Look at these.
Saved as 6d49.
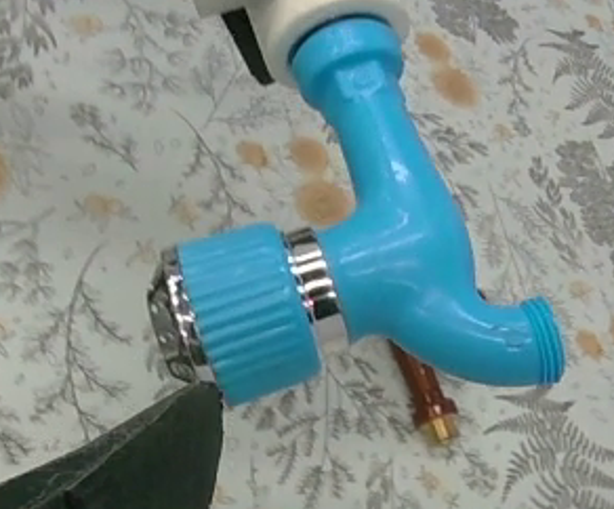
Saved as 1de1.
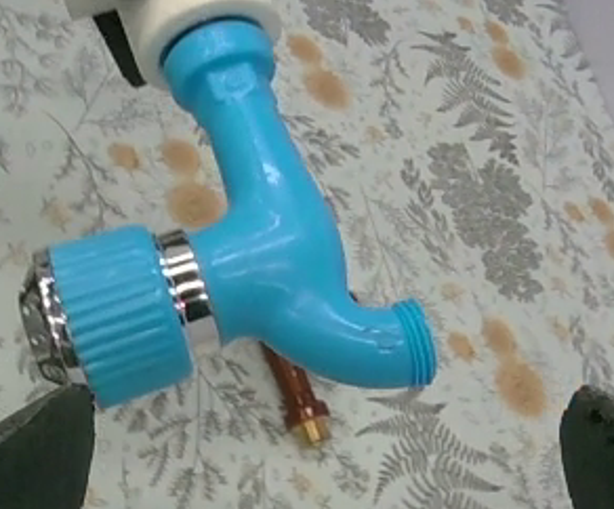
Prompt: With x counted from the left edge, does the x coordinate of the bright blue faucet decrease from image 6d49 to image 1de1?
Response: yes

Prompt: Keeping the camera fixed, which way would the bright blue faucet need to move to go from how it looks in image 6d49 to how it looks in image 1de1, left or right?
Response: left

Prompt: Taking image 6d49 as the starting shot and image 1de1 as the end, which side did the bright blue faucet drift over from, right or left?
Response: right

